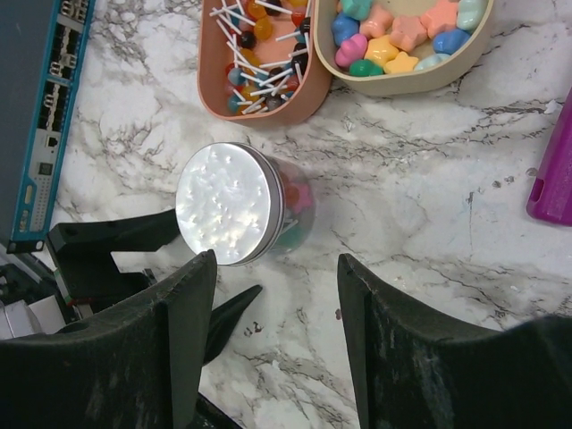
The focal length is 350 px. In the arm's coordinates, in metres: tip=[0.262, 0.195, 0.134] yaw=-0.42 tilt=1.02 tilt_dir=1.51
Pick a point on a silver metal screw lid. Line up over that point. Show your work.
Silver metal screw lid: pixel (229, 209)
Where the gripper would land: (366, 250)
Gap right in the image ≈ -0.068 m
Gap up in the image ≈ 0.030 m
Image right, in the arm's axes = (cos(yaw), sin(yaw)) = (cos(-0.42), sin(-0.42)) = (0.913, -0.408)
Image up, in the arm's axes = (-sin(yaw), cos(yaw)) = (0.408, 0.913)
Move = gap right * image right + gap up * image up = -0.068 * (0.913, -0.408) + 0.030 * (0.408, 0.913) = (-0.050, 0.055) m
Target = tip + move = (0.262, 0.195) + (-0.050, 0.055) = (0.212, 0.250) m
Distance to move = sqrt((-0.050)^2 + 0.055^2) = 0.074 m
Lined up before moving (within 0.02 m)? 0.074 >= 0.02, so no
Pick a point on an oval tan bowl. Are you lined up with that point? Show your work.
Oval tan bowl: pixel (438, 76)
Where the gripper would land: (366, 250)
Gap right in the image ≈ 0.058 m
Gap up in the image ≈ 0.101 m
Image right, in the arm's axes = (cos(yaw), sin(yaw)) = (cos(-0.42), sin(-0.42)) = (0.913, -0.408)
Image up, in the arm's axes = (-sin(yaw), cos(yaw)) = (0.408, 0.913)
Move = gap right * image right + gap up * image up = 0.058 * (0.913, -0.408) + 0.101 * (0.408, 0.913) = (0.094, 0.069) m
Target = tip + move = (0.262, 0.195) + (0.094, 0.069) = (0.356, 0.264) m
Distance to move = sqrt(0.094^2 + 0.069^2) = 0.117 m
Lined up (within 0.02 m)? 0.117 >= 0.02, so no
